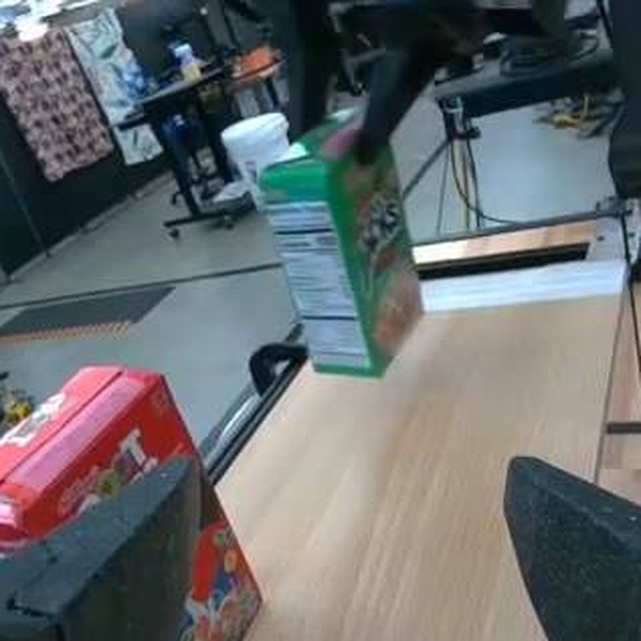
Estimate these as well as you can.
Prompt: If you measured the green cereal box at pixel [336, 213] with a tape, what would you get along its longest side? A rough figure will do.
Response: Probably 129 millimeters.

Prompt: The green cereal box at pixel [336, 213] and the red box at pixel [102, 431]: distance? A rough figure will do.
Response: I'd say 164 millimeters.

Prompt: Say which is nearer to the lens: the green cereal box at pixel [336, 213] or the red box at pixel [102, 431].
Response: It looks like the red box is nearer.

